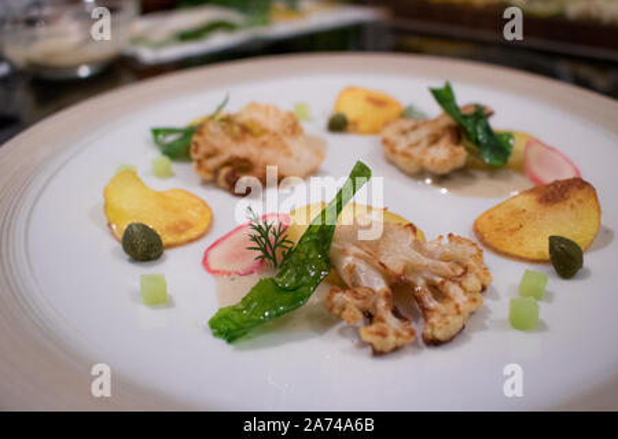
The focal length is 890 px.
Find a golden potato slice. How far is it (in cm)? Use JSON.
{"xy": [541, 220], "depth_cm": 29.4}
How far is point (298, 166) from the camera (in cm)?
34.2
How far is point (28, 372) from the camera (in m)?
0.235
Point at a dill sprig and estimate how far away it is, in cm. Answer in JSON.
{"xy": [268, 239], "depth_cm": 28.2}
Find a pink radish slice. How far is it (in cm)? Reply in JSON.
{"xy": [238, 250], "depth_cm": 28.9}
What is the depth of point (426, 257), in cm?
27.3
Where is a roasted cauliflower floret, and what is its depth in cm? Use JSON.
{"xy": [416, 268], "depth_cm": 26.7}
